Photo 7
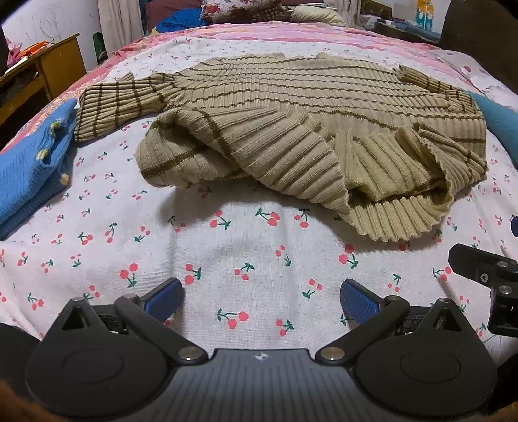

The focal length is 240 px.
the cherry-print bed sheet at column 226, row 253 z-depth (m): 0.158
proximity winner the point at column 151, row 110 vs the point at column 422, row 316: point at column 422, row 316
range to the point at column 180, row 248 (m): 0.159
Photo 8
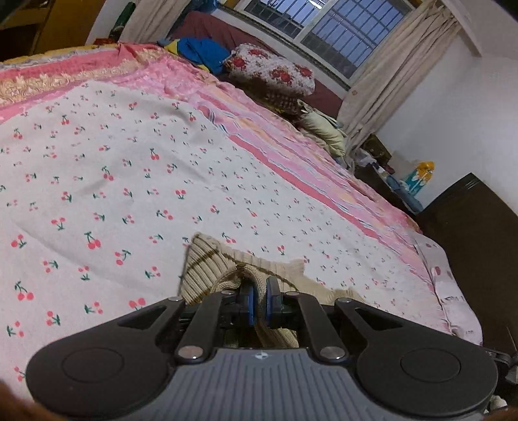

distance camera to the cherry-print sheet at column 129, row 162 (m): 0.247
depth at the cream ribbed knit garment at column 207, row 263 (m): 0.191
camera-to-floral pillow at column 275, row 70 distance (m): 1.304
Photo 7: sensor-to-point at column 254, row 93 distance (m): 0.256
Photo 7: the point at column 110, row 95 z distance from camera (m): 0.241
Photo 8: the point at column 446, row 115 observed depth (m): 1.487
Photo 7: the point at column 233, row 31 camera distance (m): 0.662
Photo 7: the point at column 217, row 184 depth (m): 0.189
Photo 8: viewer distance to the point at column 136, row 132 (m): 0.286
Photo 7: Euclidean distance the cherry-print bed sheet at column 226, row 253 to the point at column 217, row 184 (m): 0.061
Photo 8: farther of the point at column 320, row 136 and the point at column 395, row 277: point at column 320, row 136
